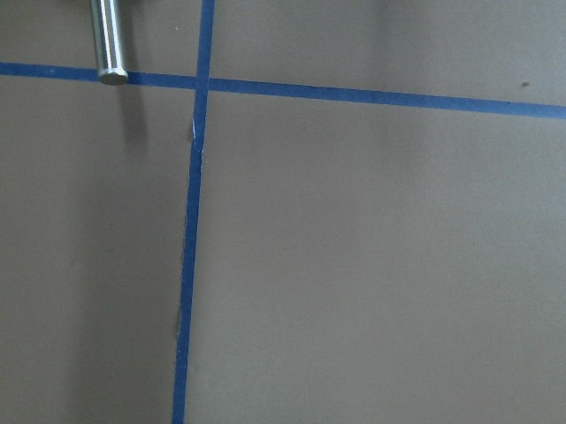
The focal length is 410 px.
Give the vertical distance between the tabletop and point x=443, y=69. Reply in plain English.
It's 0.0 cm up.
